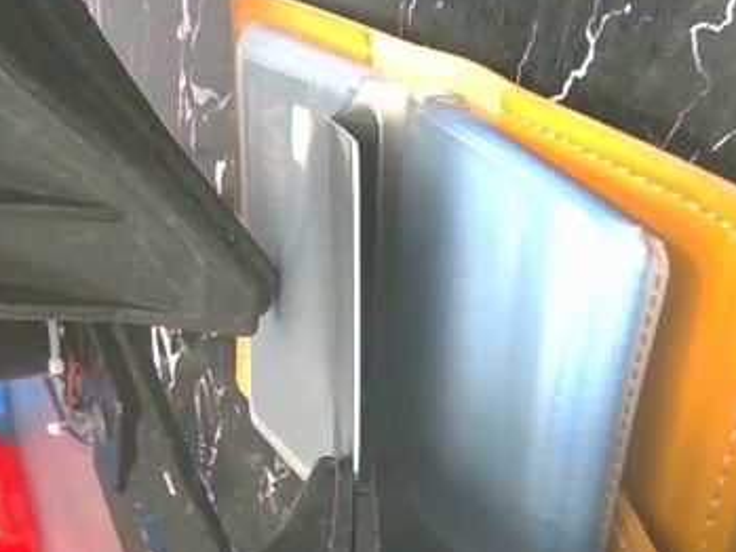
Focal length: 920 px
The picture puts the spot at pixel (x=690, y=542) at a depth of 96 millimetres.
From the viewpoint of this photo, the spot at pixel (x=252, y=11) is 207 millimetres away.
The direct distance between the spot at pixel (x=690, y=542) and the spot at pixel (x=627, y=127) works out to 53 millimetres.
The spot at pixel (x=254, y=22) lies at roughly 201 millimetres from the camera.
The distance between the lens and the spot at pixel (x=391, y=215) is 145 millimetres.
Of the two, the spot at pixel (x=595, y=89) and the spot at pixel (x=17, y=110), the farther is the spot at pixel (x=17, y=110).
